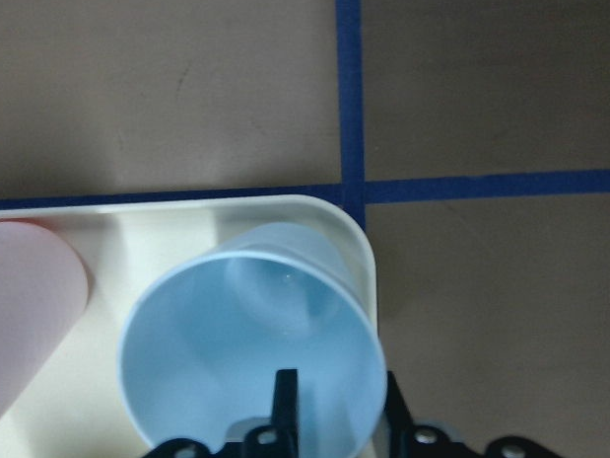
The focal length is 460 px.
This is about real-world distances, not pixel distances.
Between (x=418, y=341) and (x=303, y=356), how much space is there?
71mm

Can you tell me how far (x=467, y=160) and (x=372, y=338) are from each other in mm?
110

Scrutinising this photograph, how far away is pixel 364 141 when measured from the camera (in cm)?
21.0

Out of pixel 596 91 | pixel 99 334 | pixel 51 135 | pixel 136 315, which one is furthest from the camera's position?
pixel 99 334

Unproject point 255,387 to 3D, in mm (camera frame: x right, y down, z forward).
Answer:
(-19, 60, 174)

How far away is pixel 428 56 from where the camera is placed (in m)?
0.199

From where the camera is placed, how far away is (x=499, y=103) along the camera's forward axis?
0.661 ft

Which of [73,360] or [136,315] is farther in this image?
[73,360]

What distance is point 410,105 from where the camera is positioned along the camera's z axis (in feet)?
0.671

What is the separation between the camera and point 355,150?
211mm

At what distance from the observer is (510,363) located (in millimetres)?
231

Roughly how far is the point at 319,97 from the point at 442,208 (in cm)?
7.7

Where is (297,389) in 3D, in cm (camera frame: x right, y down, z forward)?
(-0.2, 5.0, 14.2)

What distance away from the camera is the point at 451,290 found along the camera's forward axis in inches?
8.80

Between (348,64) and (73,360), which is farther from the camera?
(73,360)

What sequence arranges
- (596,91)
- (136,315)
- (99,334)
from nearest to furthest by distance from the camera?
1. (136,315)
2. (596,91)
3. (99,334)

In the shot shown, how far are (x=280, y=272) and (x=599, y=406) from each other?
18.1 cm

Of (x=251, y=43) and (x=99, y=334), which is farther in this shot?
(x=99, y=334)

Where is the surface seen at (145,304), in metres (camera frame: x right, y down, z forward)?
(-0.050, 0.023, 0.141)

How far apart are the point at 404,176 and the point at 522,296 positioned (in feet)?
0.275

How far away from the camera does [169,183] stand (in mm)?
221

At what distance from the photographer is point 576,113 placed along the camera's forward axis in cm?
20.1

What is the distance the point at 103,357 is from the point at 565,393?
0.242m
